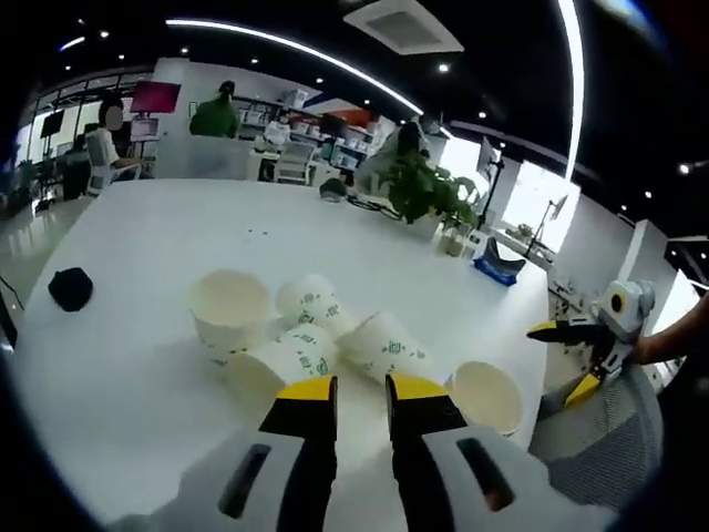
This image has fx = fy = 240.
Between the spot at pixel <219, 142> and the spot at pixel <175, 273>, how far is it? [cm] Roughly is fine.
Straight line: 87cm.
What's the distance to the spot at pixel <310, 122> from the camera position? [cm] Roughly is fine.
447cm or so.
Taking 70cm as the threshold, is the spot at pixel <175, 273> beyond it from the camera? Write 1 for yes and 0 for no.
0
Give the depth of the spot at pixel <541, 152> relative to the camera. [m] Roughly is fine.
Roughly 3.38m from the viewpoint.
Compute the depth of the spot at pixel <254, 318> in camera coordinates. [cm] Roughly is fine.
That's 16cm.
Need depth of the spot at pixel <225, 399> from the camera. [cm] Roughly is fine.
Looks like 16cm.
